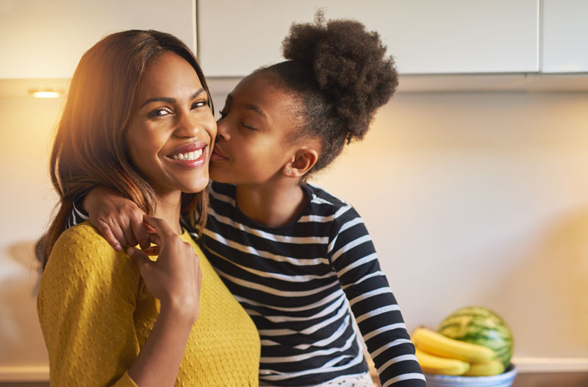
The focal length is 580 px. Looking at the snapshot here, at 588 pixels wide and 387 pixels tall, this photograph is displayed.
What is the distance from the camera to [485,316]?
1446 mm

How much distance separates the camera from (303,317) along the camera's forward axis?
109 centimetres

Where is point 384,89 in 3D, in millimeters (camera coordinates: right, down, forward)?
(163, -189, 1053)

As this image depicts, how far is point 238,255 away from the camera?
109 centimetres

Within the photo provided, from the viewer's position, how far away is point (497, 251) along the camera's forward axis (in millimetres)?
1605

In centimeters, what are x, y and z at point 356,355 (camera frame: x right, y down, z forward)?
(13, 33, 119)

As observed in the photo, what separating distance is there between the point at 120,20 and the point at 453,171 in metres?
0.94

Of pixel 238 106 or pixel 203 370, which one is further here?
pixel 238 106

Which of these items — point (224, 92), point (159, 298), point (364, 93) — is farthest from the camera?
point (224, 92)

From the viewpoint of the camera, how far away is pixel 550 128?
157 cm

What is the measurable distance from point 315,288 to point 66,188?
18.5 inches

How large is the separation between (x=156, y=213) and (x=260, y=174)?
0.67 ft

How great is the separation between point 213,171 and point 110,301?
35 cm

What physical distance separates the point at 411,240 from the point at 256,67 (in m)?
0.70

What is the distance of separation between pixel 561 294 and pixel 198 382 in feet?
3.83

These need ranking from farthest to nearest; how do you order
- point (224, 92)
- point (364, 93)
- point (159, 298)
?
point (224, 92), point (364, 93), point (159, 298)

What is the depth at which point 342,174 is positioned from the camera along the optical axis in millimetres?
1596

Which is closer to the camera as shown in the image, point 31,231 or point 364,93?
point 364,93

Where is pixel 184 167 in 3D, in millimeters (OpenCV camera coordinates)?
(-165, -39, 871)

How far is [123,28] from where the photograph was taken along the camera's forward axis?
3.84ft

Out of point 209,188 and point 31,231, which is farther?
point 31,231

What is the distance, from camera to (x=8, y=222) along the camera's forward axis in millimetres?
1564

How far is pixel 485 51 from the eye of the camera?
1.19m
